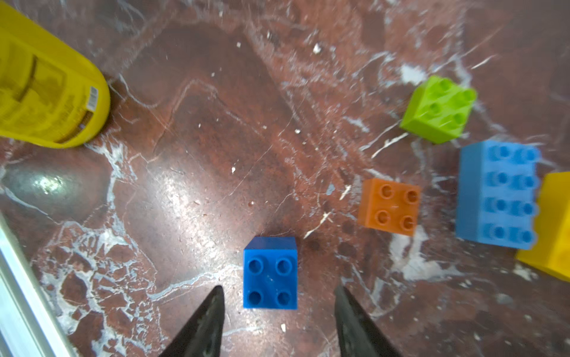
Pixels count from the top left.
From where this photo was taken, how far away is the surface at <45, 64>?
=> About 4.7 in.
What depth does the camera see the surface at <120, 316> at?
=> Somewhere near 6.2 in.
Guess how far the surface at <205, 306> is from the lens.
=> The surface at <205, 306> sits about 3.1 in away.
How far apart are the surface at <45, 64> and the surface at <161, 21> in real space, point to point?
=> I'd say 3.6 in.
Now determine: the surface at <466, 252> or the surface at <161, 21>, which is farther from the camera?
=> The surface at <161, 21> sits farther back.
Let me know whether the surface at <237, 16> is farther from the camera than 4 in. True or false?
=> True
